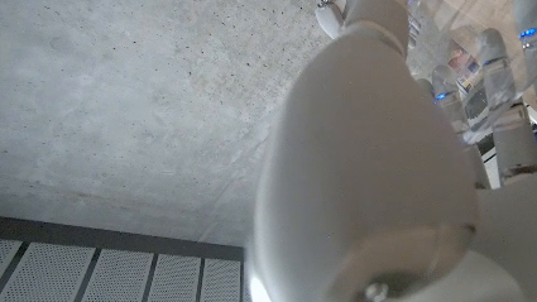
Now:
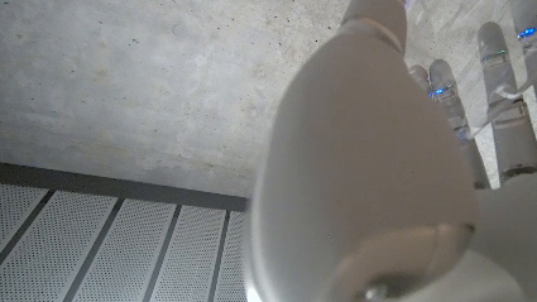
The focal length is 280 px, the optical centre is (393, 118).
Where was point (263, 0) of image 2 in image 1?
[174, 29]
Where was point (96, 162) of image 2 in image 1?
out of view
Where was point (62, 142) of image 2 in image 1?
out of view
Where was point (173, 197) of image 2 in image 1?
[19, 232]
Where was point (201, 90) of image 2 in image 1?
[81, 111]
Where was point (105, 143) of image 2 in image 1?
out of view
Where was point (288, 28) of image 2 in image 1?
[201, 59]
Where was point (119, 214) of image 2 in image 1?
out of view
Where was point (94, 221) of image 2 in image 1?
out of view
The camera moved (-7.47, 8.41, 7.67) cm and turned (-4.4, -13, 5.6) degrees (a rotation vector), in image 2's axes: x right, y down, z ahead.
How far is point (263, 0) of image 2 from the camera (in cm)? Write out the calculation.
Same point in image 1: (174, 29)
Lens distortion: small, but non-square pixels can throw off triangulation
Estimated depth ≈ 92.4 cm
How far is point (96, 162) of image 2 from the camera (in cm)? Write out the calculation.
Same point in image 1: out of view, so can't triangulate
Estimated depth ≈ 109.5 cm
